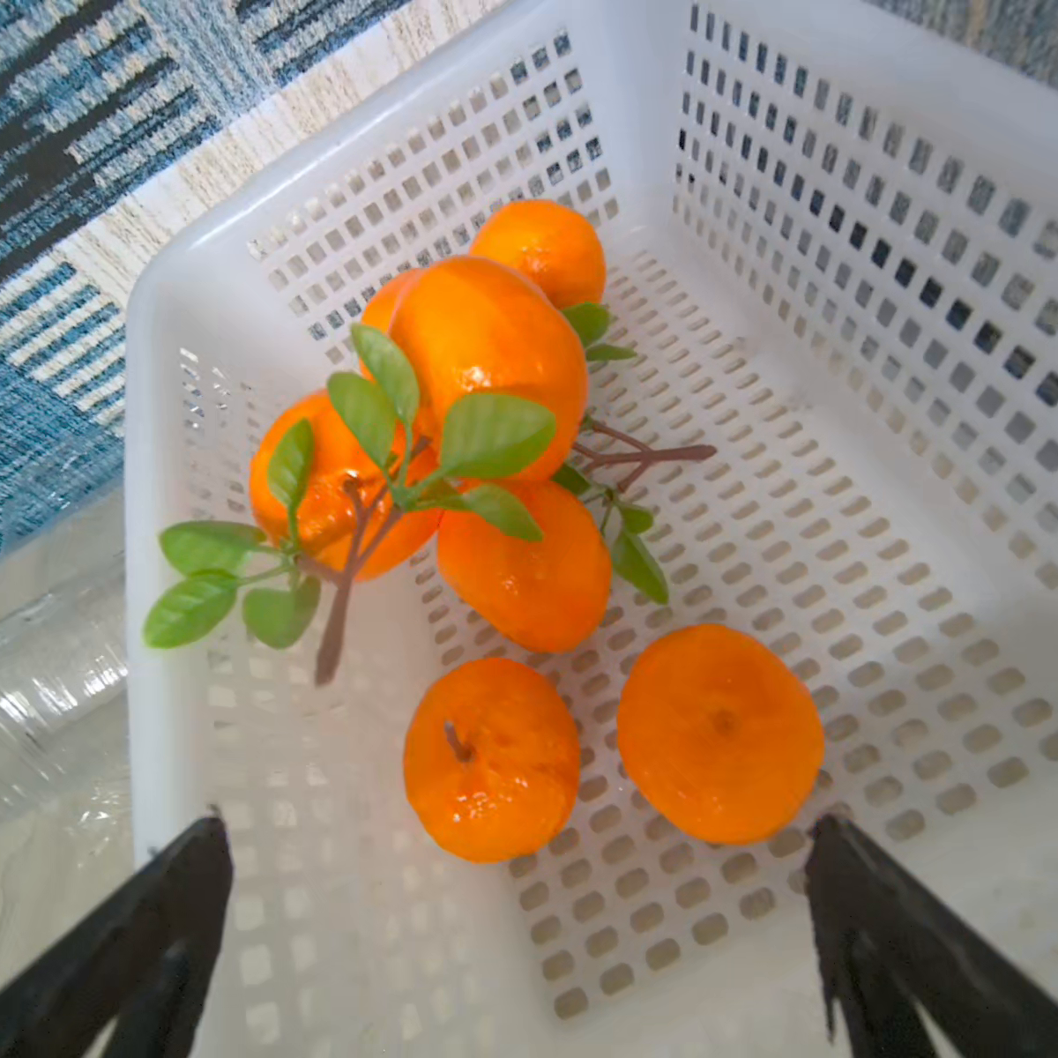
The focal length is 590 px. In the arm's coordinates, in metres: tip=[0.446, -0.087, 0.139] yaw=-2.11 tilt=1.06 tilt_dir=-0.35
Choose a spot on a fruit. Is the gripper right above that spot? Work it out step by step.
Fruit: pixel (718, 725)
Spot straight below the gripper: (637, 894)
Offset right in the image ~ 0.032 m
Offset up in the image ~ 0.036 m
Image right, in the arm's axes = (cos(yaw), sin(yaw)) = (cos(-2.11), sin(-2.11)) = (-0.513, -0.858)
Image up, in the arm's axes = (-sin(yaw), cos(yaw)) = (0.858, -0.513)
Move = offset right * image right + offset up * image up = 0.032 * (-0.513, -0.858) + 0.036 * (0.858, -0.513) = (0.014, -0.046) m
Goal = tip + move = (0.446, -0.087) + (0.014, -0.046) = (0.460, -0.133) m
Length of the move = sqrt(0.014**2 + (-0.046)**2) = 0.048 m
Lined up (within 0.02 m)? 0.048 >= 0.02, so no
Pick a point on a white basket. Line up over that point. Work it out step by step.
White basket: pixel (1013, 350)
Spot straight below the gripper: (637, 894)
Offset right in the image ~ 0.123 m
Offset up in the image ~ 0.116 m
Image right, in the arm's axes = (cos(yaw), sin(yaw)) = (cos(-2.11), sin(-2.11)) = (-0.513, -0.858)
Image up, in the arm's axes = (-sin(yaw), cos(yaw)) = (0.858, -0.513)
Move = offset right * image right + offset up * image up = 0.123 * (-0.513, -0.858) + 0.116 * (0.858, -0.513) = (0.036, -0.165) m
Goal = tip + move = (0.446, -0.087) + (0.036, -0.165) = (0.482, -0.252) m
Length of the move = sqrt(0.036**2 + (-0.165)**2) = 0.169 m
Lined up to begin with (within 0.02 m)? 0.169 >= 0.02, so no
